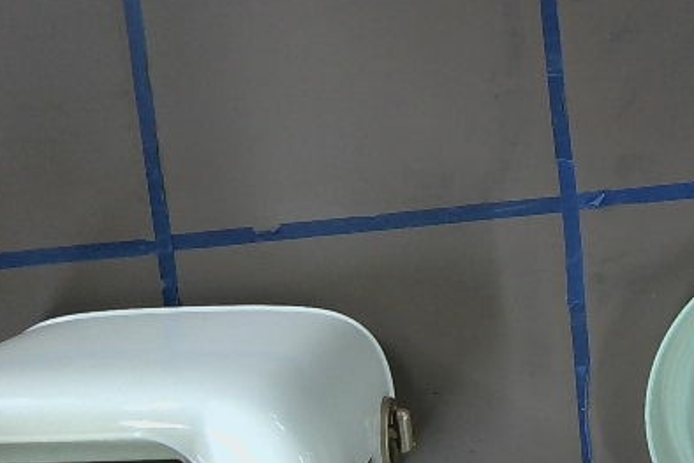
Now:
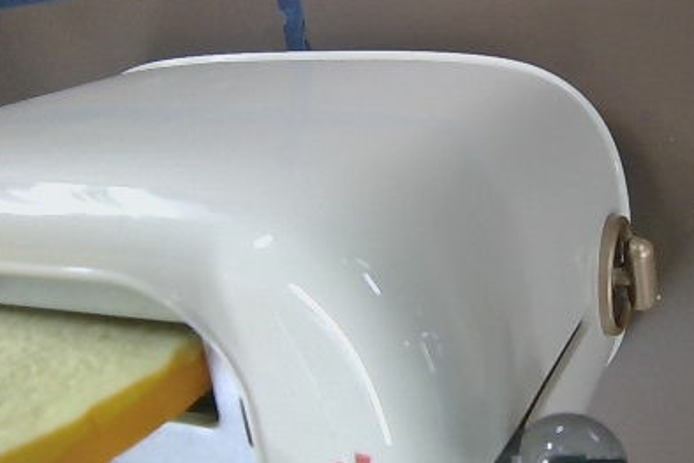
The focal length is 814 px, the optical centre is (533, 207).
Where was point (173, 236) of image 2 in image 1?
[178, 412]
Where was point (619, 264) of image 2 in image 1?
[390, 425]
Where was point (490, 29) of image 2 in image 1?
[306, 289]
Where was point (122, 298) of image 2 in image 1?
[139, 449]
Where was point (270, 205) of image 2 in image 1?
[228, 393]
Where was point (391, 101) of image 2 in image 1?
[264, 338]
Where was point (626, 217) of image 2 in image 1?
[392, 397]
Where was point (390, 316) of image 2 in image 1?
[290, 442]
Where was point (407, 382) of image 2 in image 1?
out of view
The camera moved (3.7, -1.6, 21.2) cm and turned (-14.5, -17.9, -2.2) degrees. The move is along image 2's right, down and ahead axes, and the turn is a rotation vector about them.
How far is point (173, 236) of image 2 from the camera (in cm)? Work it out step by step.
In image 1: (178, 412)
Lens distortion: small
With the camera's turn undone = (178, 412) rotated by (14.5, 17.9, 2.2) degrees = (456, 185)
Parallax in x = 456 − 173 = 283 px
Pixels from centre = 456 − 533 = -77 px
Depth = (focal length × move right − pixels from centre × move ahead) ÷ parallax = (814 × 3.7 − (-77) × 21.2) ÷ 283 = (3011.8 − (-1632.4)) ÷ 283 = 4644.2 ÷ 283 = 16.4 cm
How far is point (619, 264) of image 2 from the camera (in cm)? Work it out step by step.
In image 1: (390, 425)
Lens distortion: small
With the camera's turn undone = (390, 425) rotated by (14.5, 17.9, 2.2) degrees = (644, 211)
Parallax in y = 211 − 264 = -53 px
Pixels from centre = 211 − 207 = 4 px
Depth = (focal length × move down − pixels from centre × move ahead) ÷ parallax = (814 × (-1.6) − 4 × 21.2) ÷ (-53) = (-1302.4 − 84.8) ÷ (-53) = -1387.2 ÷ (-53) = 26.2 cm
